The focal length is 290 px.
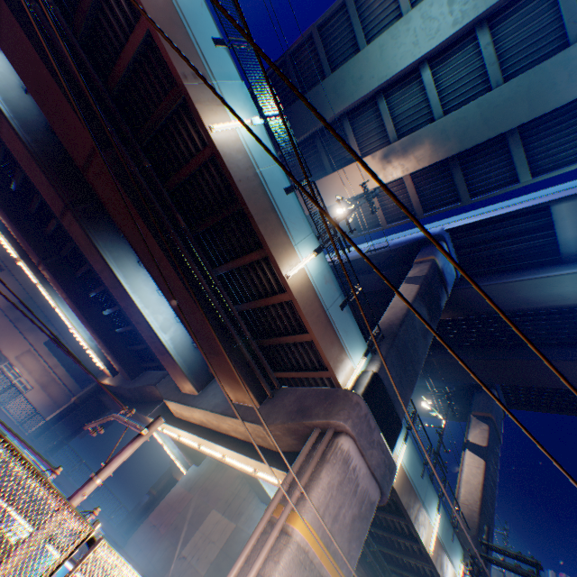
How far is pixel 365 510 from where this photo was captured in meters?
9.67

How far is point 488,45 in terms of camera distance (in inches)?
579

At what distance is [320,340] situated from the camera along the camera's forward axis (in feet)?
34.7

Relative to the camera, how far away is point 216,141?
28.4 ft

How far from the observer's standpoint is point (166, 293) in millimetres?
12094

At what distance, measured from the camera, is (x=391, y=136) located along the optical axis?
62.8 ft

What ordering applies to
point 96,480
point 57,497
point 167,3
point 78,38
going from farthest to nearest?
point 78,38 > point 167,3 > point 96,480 > point 57,497

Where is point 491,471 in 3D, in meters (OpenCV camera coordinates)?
(14.44, 13.03, 20.48)

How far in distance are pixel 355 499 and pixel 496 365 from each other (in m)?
19.8

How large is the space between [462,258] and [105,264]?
2375cm

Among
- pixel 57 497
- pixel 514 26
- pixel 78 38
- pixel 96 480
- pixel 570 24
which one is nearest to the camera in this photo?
pixel 57 497

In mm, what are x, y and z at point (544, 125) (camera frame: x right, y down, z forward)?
(13537, -8589, 15227)

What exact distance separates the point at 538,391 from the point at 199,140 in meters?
30.8

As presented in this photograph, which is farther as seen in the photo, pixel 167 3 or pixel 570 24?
pixel 570 24

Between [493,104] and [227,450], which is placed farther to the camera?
[493,104]

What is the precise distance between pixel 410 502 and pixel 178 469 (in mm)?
29506

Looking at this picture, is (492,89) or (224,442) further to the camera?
(492,89)

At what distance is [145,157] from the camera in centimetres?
1021

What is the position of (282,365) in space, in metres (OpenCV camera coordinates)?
(-0.26, 3.40, 12.74)

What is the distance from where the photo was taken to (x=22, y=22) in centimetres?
857

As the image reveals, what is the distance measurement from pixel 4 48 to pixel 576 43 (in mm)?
22237

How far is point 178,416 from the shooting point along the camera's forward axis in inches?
707

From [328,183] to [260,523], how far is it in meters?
20.5
